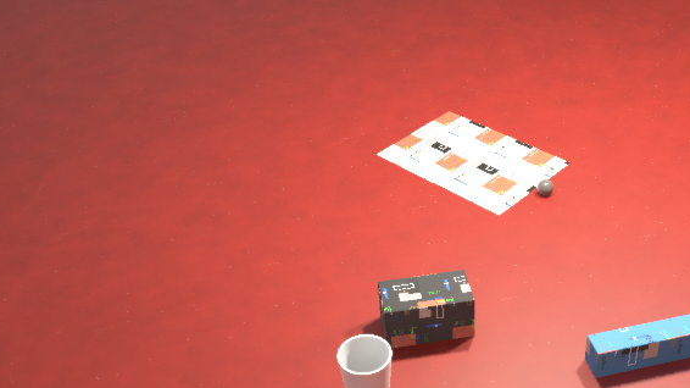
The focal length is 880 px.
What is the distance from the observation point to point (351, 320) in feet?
4.31

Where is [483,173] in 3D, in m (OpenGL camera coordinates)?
(0.254, 0.037, -1.594)

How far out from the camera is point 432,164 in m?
1.63

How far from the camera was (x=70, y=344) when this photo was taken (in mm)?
1325

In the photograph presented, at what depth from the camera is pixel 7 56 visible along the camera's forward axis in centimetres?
216.3

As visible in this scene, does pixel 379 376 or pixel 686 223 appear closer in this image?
pixel 379 376

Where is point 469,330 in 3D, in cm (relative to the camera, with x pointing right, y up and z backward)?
(18.0, -19.5, -125.5)

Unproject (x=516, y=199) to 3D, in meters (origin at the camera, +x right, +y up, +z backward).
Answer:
(0.300, -0.010, -1.522)

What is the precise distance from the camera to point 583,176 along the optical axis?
1562 mm

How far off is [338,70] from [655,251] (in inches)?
34.11

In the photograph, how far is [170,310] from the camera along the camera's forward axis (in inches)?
53.80

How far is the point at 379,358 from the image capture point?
3.743ft

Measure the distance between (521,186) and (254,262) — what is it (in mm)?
492

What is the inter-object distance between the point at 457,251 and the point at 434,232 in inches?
2.53

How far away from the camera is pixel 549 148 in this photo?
164.5cm

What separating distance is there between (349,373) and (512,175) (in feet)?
2.08

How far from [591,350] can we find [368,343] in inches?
12.04

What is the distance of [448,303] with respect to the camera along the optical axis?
1222 mm

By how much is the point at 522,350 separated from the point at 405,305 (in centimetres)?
17.9
